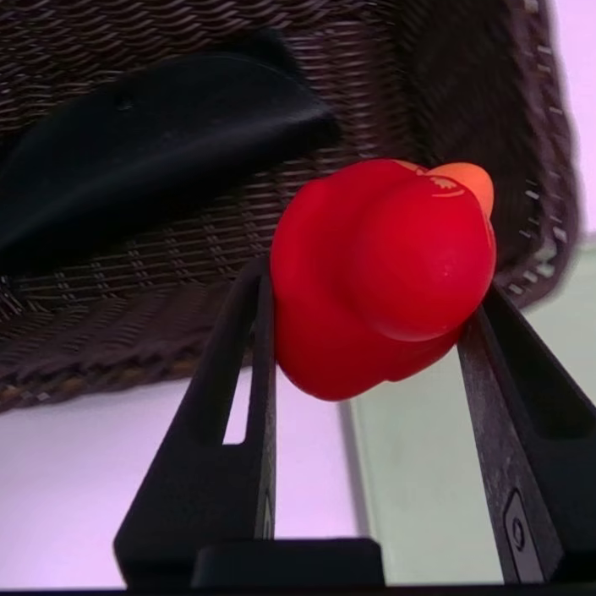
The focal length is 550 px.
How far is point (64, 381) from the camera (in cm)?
19.6
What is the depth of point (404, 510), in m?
0.278
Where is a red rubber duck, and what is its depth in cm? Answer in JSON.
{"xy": [385, 237], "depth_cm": 9.7}
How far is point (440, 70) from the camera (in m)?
0.253
